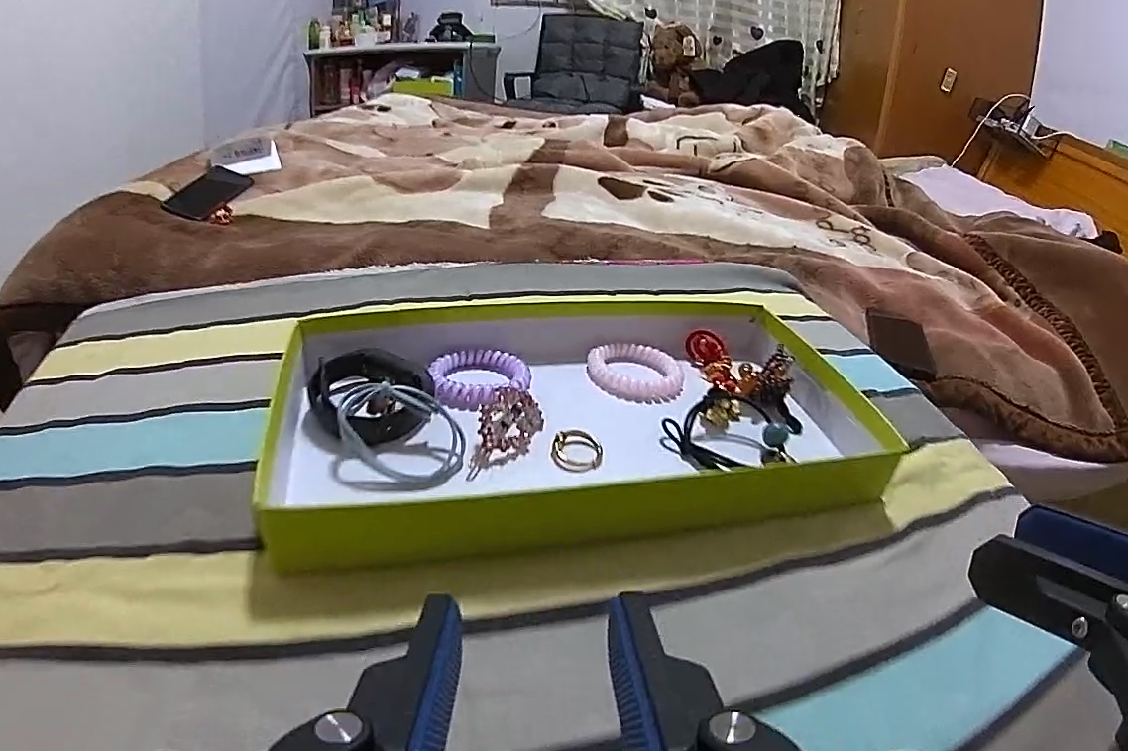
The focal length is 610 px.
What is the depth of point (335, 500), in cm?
24.2
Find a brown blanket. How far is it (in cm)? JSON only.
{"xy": [640, 190], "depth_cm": 85.0}
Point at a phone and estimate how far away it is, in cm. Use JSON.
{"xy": [206, 195], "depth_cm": 74.0}
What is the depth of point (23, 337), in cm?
64.3
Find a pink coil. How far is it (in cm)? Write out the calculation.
Pixel: (635, 371)
Opposite edges: (586, 367), (684, 378)
Size in the image = √((684 − 586)² + (378 − 367)²) = 99 px
Real size ≈ 5.4 cm
Depth = focal length × real size ÷ size in the image = 610 × 5.4 ÷ 99 = 33.3 cm
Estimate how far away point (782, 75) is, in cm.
201.7
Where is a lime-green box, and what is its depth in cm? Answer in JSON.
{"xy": [541, 517], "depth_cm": 21.6}
